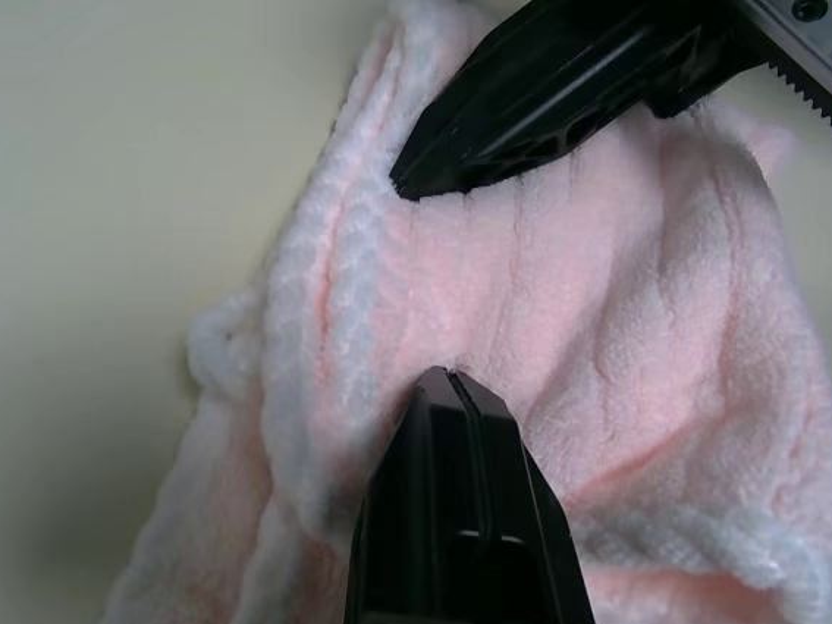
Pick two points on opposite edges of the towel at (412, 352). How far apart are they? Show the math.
Physical span ≈ 15.3 cm
Opposite edges: (188, 352), (823, 352)
Span in the image = 823 - 188 = 635 px
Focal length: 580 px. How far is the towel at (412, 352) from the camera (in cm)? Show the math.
Depth = focal length · physical span / span in the image = 580 · 15.3 / 635 = 14.0 cm
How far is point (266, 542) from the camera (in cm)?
11.9
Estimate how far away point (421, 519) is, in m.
0.089
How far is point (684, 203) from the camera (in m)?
0.164
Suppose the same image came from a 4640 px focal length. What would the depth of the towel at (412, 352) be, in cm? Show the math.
Depth = focal length · physical span / span in the image = 4640 · 15.3 / 635 = 111.8 cm
